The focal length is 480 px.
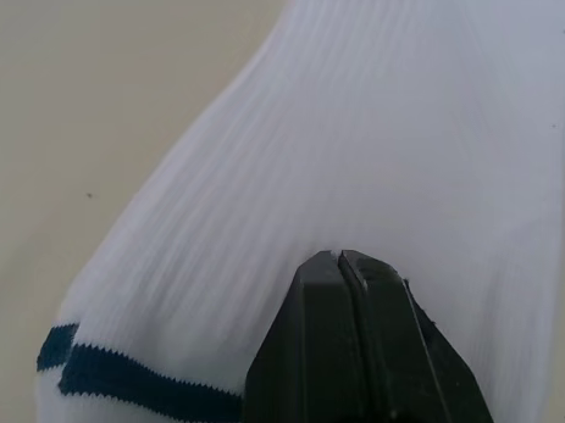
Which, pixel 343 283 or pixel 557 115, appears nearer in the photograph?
pixel 343 283

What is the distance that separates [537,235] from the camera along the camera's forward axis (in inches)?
3.90

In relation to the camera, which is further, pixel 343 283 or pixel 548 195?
pixel 548 195

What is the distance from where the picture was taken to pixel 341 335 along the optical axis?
6.4 cm

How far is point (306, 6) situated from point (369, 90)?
0.030m

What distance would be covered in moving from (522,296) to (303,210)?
46 mm

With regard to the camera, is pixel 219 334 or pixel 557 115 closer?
pixel 219 334

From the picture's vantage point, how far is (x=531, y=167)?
0.351 ft

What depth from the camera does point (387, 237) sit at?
98 millimetres

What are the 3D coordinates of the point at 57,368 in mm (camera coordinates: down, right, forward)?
(26, -37, 80)

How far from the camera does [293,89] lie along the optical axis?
0.366ft

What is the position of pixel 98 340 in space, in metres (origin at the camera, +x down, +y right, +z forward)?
(0.021, -0.030, 0.079)

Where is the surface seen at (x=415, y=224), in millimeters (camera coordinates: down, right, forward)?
(3, 28, 99)

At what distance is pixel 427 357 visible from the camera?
2.41 inches

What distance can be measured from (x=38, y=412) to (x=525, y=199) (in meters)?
0.101

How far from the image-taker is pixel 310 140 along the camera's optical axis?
10.5 cm

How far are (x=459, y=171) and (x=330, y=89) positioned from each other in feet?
0.113

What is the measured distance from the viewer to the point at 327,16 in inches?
4.79

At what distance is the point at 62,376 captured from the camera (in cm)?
7.8

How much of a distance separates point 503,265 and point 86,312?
0.258 ft

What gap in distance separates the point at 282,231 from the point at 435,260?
31mm
